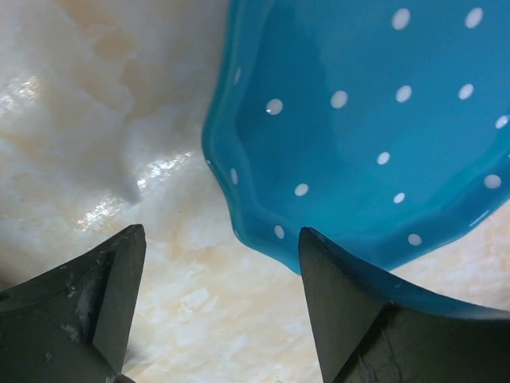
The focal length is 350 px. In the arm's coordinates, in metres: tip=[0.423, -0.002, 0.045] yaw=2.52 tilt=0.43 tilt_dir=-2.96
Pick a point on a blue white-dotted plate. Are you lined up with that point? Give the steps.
Blue white-dotted plate: pixel (376, 137)
Spot straight below the gripper: (203, 204)
Error right in the picture ≈ 0.087 m
Error up in the picture ≈ 0.028 m
Picture right, in the arm's axes = (cos(yaw), sin(yaw)) = (cos(2.52), sin(2.52)) = (-0.813, 0.582)
Picture up, in the arm's axes = (-sin(yaw), cos(yaw)) = (-0.582, -0.813)
Move = error right × picture right + error up × picture up = 0.087 × (-0.813, 0.582) + 0.028 × (-0.582, -0.813) = (-0.087, 0.028) m
Target = tip + move = (0.423, -0.002) + (-0.087, 0.028) = (0.336, 0.026) m
Length of the move = √((-0.087)² + 0.028²) = 0.091 m
Lined up (within 0.02 m)? 0.091 ≥ 0.02, so no
